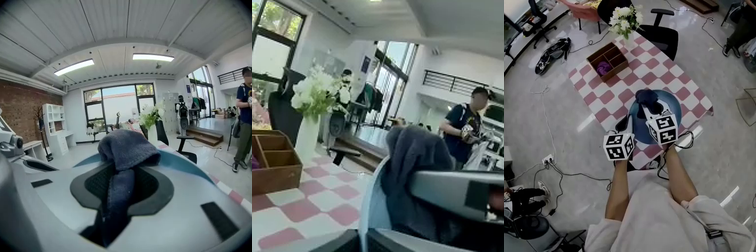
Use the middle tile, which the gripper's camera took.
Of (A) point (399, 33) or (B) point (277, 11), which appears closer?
(B) point (277, 11)

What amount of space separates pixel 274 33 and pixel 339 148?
3.01m

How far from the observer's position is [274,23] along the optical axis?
275.0 cm

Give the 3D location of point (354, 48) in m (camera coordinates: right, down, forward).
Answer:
(-0.595, -2.038, 4.335)

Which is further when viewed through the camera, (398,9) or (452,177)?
(398,9)

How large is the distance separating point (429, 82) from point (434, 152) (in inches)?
224.76

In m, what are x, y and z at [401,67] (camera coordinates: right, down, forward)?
(0.776, -1.869, 5.463)

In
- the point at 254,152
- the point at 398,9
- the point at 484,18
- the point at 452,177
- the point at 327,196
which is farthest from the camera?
the point at 398,9

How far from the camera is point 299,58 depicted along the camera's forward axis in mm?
3219

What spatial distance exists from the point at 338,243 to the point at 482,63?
5.78 metres

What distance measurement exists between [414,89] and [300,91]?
5386 millimetres

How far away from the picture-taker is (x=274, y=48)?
2936 mm

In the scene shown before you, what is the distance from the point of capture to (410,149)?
0.509 feet

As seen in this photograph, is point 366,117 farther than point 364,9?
Yes

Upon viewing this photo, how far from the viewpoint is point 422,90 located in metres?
5.54

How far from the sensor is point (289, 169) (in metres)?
0.39

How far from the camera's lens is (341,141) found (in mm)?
3656

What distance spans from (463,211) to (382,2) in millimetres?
3514

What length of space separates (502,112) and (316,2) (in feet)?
12.40

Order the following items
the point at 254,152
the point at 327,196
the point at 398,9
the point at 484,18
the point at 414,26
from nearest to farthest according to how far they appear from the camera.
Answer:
1. the point at 254,152
2. the point at 327,196
3. the point at 484,18
4. the point at 398,9
5. the point at 414,26

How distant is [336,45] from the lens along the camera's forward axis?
3.86 m

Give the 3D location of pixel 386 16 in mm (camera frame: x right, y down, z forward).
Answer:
(192, -2228, 3262)

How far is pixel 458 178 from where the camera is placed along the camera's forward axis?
0.12m
